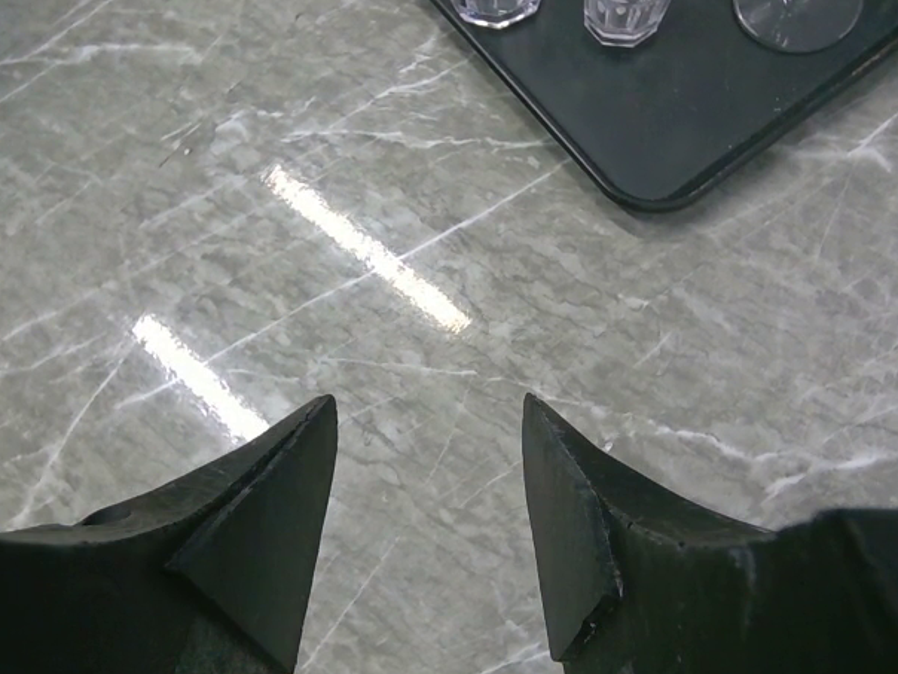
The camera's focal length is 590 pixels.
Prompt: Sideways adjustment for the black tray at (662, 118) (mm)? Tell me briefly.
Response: 133 mm right, more or less.

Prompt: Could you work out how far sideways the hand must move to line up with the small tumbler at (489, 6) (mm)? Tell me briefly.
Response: About 30 mm right.

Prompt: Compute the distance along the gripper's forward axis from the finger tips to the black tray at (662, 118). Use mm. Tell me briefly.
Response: That'd be 246 mm.

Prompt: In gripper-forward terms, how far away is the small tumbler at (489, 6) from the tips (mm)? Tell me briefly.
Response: 320 mm along the approach axis.

